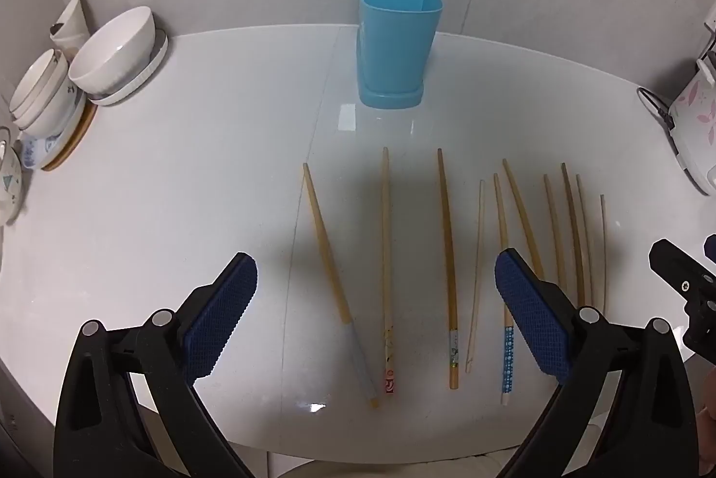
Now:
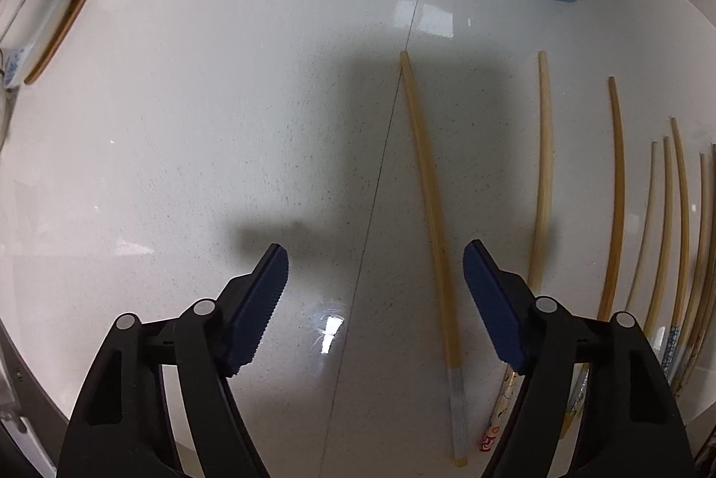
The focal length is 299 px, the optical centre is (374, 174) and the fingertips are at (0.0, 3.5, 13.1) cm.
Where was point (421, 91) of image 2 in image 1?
[314, 184]
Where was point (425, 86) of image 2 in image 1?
[318, 183]
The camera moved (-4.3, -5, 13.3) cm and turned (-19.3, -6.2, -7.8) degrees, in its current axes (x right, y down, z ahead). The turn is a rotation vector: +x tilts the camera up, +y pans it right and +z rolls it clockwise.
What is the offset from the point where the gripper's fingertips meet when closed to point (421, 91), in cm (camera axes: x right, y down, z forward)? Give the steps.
In image 1: (314, 184)
Lens distortion: small
Without the rotation = (314, 184) rotated by (19.3, 6.2, 7.8) degrees = (351, 75)
Disparity in x = 351 - 421 = -70 px
Pixels from centre = 351 - 374 = -23 px
Depth = (focal length * move right - pixels from centre * move ahead) / disparity = (299 * (-4.3) - (-23) * 13.3) / (-70) = (-1285.7 - (-305.9)) / (-70) = -979.8 / (-70) = 14.0 cm
Right of the camera = (x - centre x) * depth / focal length = (421 - 374) * 14.0 / 299 = 2.2 cm
Down from the camera = (y - centre y) * depth / focal length = (91 - 174) * 14.0 / 299 = -3.9 cm
From the fingertips = (right, down, depth) - fingertips = (2.2, -3.9, 14.0) - (0.0, 3.5, 13.1) = (2.2, -7.4, 0.9) cm
Would closing now pinch that exact spot? no
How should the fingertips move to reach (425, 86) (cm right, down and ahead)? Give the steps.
In image 1: (318, 183)
Lens distortion: small
Without the rotation = (318, 183) rotated by (19.3, 6.2, 7.8) degrees = (355, 74)
Disparity in x = 355 - 425 = -70 px
Pixels from centre = 355 - 374 = -19 px
Depth = (focal length * move right - pixels from centre * move ahead) / disparity = (299 * (-4.3) - (-19) * 13.3) / (-70) = (-1285.7 - (-252.7)) / (-70) = -1033 / (-70) = 14.8 cm
Right of the camera ≈ 2.7 cm
Down from the camera ≈ -4.6 cm
From the fingertips = (right, down, depth) - fingertips = (2.7, -4.6, 14.8) - (0.0, 3.5, 13.1) = (2.7, -8.1, 1.7) cm
Would closing now pinch that exact spot? no
